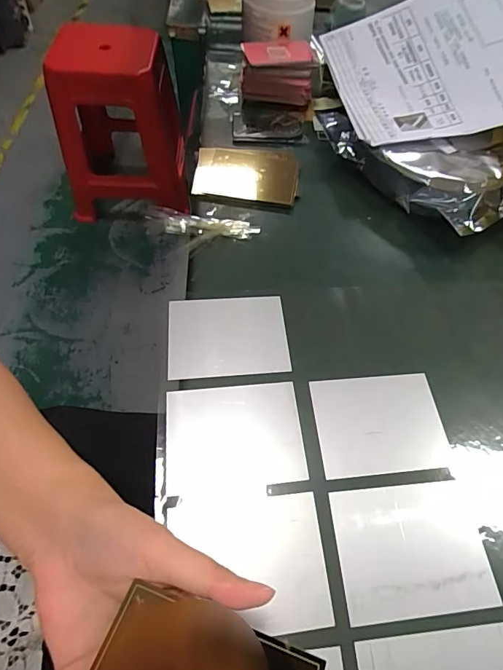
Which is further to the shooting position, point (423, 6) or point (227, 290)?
point (423, 6)

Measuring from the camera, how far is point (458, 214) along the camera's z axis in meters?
0.425

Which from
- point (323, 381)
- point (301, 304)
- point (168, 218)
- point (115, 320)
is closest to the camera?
point (323, 381)

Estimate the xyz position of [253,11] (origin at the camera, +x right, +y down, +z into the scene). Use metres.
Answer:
(0.006, -0.409, 0.549)

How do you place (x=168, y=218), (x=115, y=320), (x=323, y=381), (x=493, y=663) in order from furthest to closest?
1. (x=115, y=320)
2. (x=168, y=218)
3. (x=323, y=381)
4. (x=493, y=663)

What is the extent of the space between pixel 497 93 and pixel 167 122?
0.951 metres

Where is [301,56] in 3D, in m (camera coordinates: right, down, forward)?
(0.066, -0.349, 0.538)

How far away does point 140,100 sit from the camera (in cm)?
118.8

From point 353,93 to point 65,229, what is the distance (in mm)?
1248

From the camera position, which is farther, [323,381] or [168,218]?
[168,218]

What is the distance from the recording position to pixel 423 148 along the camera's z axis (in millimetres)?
448

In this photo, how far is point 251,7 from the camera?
0.549 meters

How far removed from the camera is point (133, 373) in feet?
3.852

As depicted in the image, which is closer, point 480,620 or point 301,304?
point 480,620

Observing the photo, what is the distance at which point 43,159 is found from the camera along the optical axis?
173.9 centimetres

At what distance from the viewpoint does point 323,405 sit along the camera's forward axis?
326 mm

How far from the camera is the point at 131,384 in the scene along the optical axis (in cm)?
116.1

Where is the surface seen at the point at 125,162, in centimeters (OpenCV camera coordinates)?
(-49.2, -68.8, 175.3)

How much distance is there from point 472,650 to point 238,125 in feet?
1.852

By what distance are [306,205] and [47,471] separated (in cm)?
35.3

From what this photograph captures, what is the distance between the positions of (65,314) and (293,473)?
3.796 feet

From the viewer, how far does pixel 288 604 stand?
0.249 metres

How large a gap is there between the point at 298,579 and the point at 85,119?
62.76 inches
